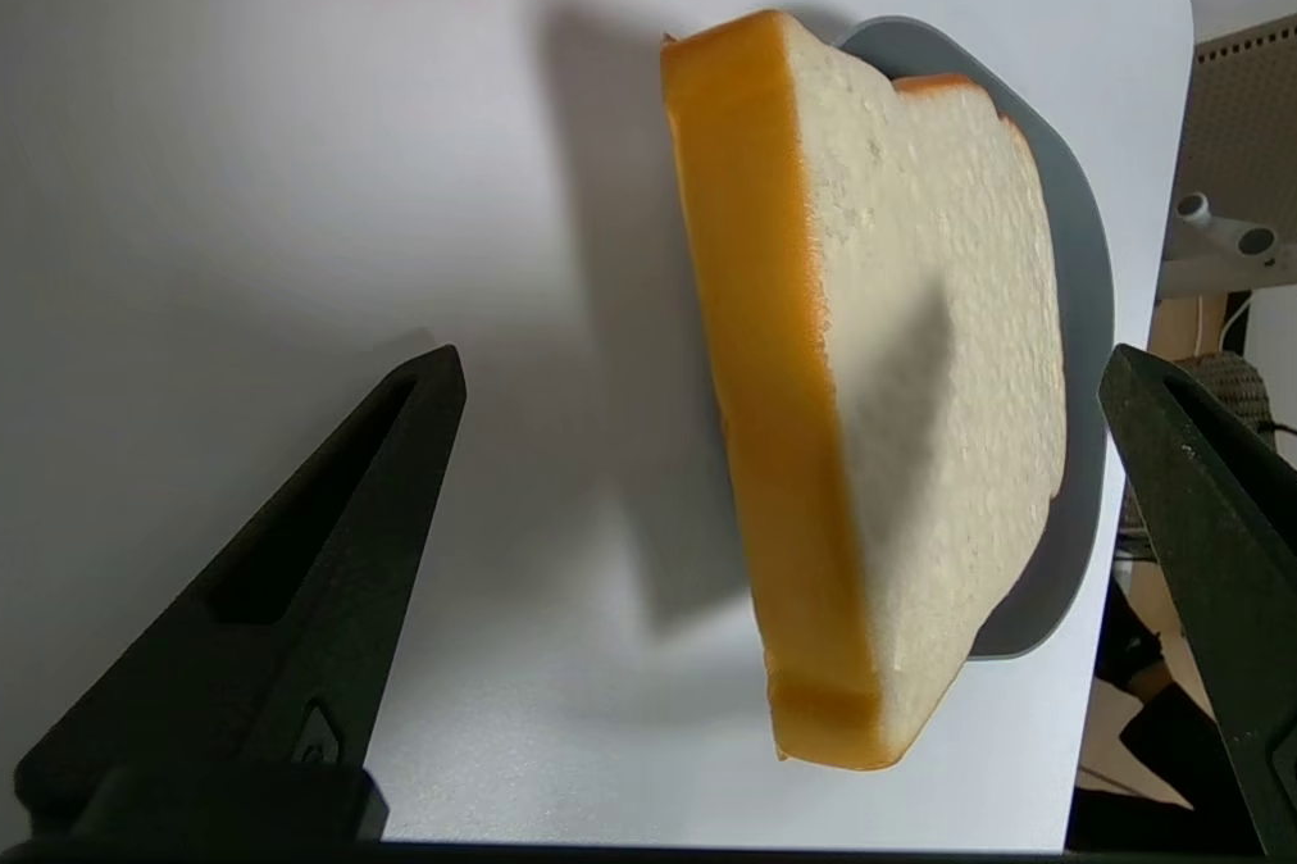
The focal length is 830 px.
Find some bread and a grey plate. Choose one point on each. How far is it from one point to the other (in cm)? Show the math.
Bread: at (945, 364), depth ≈ 14.6 cm
Grey plate: at (1092, 276), depth ≈ 24.1 cm
Offset across the image ≈ 7.7 cm
Depth offset = 24.1 − 14.6 = 9.5 cm
Straight-line distance = √(offset across the image² + depth offset²) = √(7.7² + 9.5²) = 12.2 cm
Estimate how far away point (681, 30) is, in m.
0.170
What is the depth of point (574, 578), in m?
0.149
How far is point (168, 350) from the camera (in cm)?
10.9
